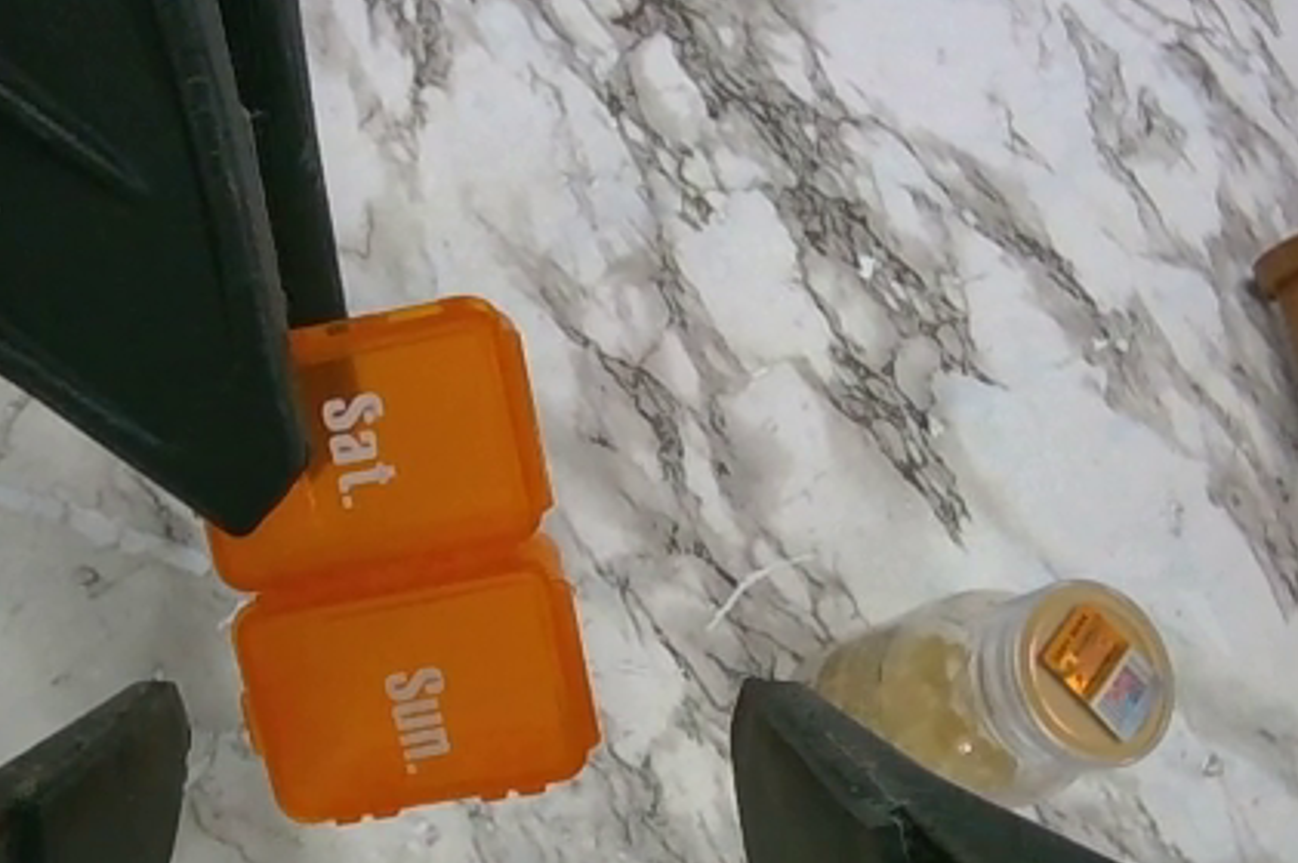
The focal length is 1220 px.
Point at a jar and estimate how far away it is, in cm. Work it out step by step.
Pixel: (1006, 691)
Opposite edges: (962, 595), (1041, 796)
Apparent size = sqrt((1041 - 962)**2 + (796 - 595)**2) = 216 px
Actual size ~ 4.6 cm
Depth = focal length * actual size / apparent size = 1220 * 4.6 / 216 = 26.0 cm
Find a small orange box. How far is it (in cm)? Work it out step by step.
Pixel: (442, 691)
Opposite edges: (251, 726), (580, 655)
Apparent size = sqrt((580 - 251)**2 + (726 - 655)**2) = 337 px
Actual size ~ 3.8 cm
Depth = focal length * actual size / apparent size = 1220 * 3.8 / 337 = 13.8 cm
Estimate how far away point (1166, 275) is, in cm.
41.1
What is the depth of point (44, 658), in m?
0.284
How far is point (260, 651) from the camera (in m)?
0.137
